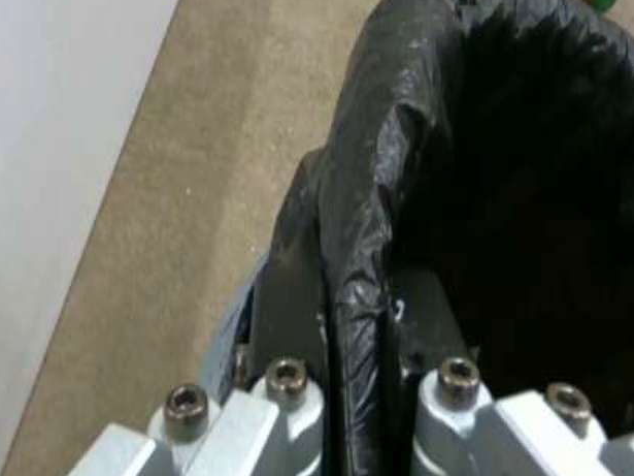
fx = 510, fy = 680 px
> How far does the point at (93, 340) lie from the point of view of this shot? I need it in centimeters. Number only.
51.5
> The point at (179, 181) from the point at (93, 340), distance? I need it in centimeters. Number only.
18.5
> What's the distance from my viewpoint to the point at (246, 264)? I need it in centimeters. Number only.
59.4
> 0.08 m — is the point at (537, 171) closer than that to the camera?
no
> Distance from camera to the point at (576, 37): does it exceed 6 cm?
yes
